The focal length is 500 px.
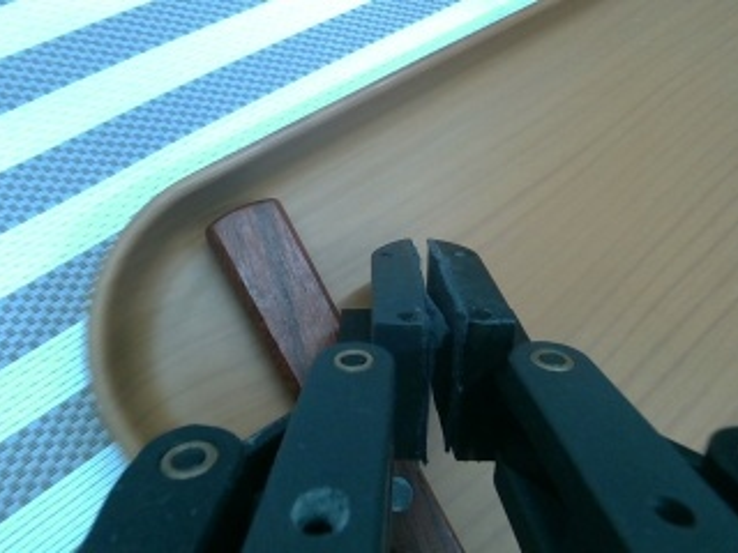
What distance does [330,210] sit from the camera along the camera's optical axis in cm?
11.4

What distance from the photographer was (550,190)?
0.135m

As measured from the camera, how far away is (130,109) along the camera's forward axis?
4.36 inches

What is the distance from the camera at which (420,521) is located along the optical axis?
0.084 m

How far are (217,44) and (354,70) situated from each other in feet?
0.113

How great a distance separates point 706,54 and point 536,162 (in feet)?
0.303

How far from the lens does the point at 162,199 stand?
0.091 m

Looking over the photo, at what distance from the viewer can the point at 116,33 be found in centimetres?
11.5

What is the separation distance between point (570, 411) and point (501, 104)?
0.329 ft

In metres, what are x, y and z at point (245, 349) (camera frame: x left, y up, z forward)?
(0.025, -0.015, 0.101)

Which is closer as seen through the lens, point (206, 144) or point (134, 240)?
point (134, 240)

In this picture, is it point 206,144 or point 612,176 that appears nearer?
point 206,144

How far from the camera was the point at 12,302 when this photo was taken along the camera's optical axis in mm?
94

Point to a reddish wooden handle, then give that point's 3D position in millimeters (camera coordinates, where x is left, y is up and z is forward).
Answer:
(273, 282), at (19, -1, 99)

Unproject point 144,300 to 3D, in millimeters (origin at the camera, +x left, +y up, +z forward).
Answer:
(42, -5, 94)

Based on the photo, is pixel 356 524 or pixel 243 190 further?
pixel 243 190

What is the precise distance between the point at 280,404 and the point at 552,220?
0.275 feet

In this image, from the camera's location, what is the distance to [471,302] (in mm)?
78
